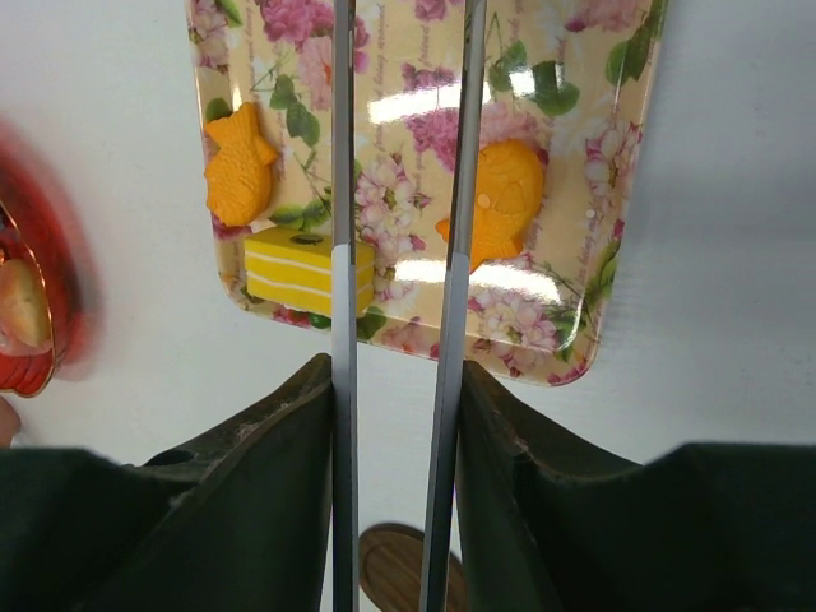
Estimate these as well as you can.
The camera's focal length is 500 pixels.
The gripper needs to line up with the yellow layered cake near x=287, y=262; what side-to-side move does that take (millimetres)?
57 mm to the left.
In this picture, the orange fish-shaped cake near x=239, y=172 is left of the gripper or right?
It's left for the orange fish-shaped cake near x=239, y=172.
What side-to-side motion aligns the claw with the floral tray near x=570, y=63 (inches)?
Approximately 2.6 in to the right.
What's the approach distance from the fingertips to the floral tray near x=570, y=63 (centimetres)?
11.1 cm along the approach axis.
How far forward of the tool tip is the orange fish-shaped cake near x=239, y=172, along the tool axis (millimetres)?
Around 134 mm to go.
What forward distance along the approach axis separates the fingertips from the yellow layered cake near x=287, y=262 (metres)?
About 0.095 m along the axis.
